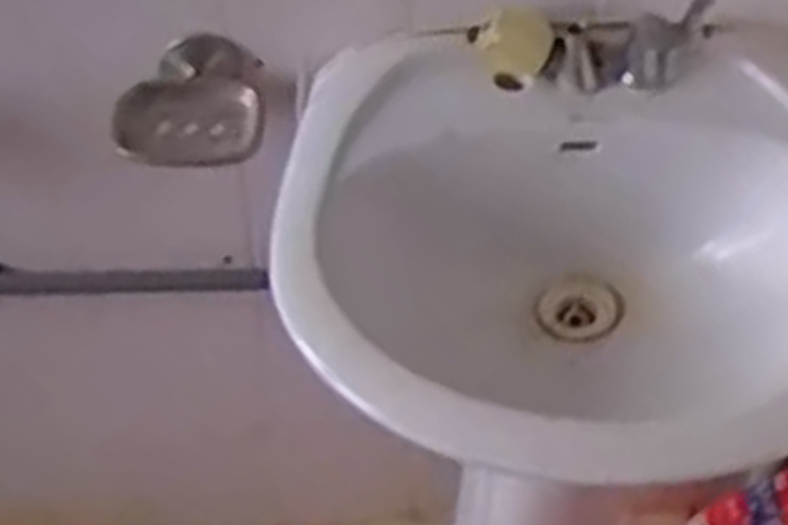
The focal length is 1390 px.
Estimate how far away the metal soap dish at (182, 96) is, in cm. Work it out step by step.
Endpoints: (112, 112), (264, 112)
True size: about 12.5 cm
Apparent size = 264 - 112 = 152 px
Distance = focal length * true size / apparent size = 1390 * 12.5 / 152 = 114.3 cm
